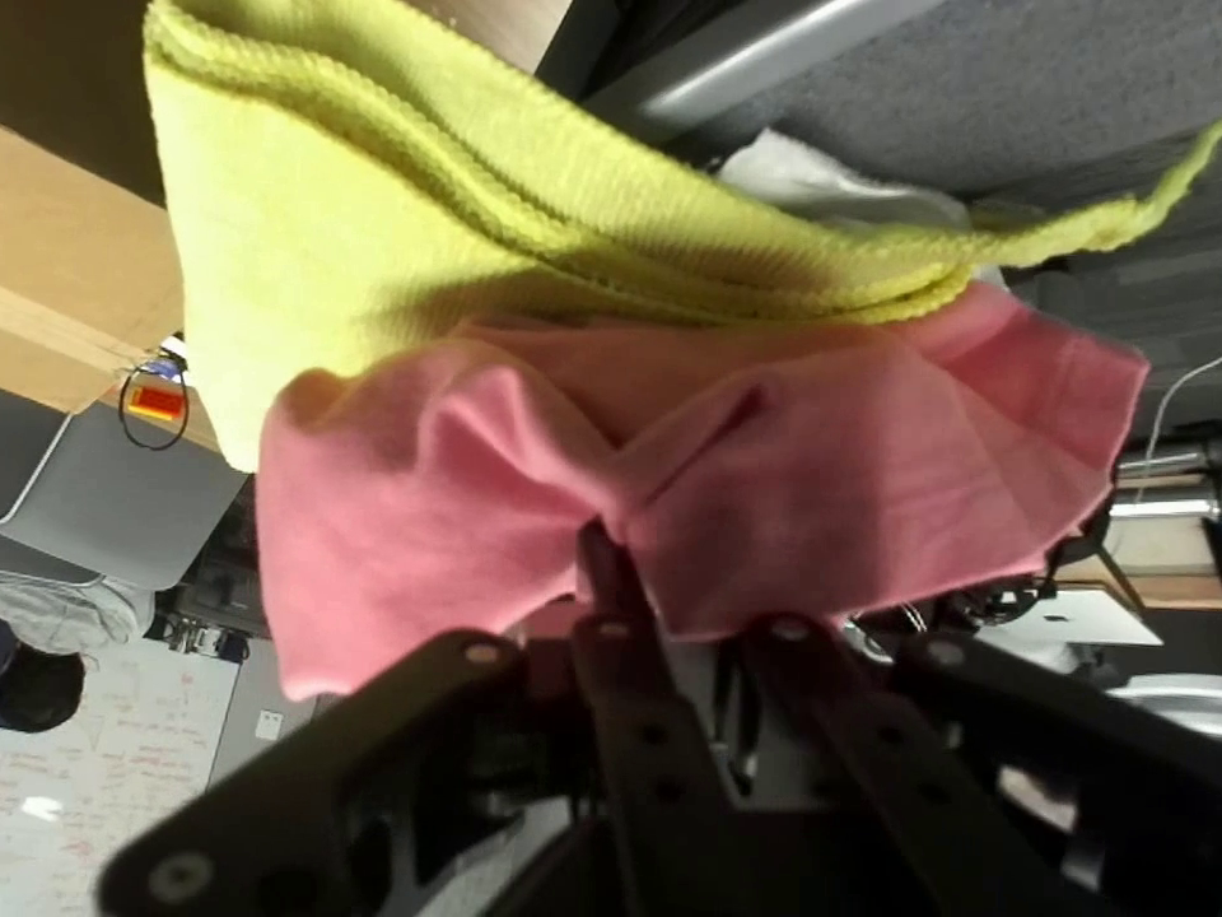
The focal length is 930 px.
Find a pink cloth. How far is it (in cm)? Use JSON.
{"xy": [826, 469], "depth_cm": 14.6}
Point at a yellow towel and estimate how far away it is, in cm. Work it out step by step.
Location: (402, 195)
Endpoints: (176, 234), (1141, 234)
Apparent span = 1141 - 176 = 965 px
True span ≈ 18.6 cm
Depth = focal length · true span / apparent span = 930 · 18.6 / 965 = 17.9 cm
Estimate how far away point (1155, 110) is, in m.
0.13
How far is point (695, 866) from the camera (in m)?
0.08
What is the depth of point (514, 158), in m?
0.16
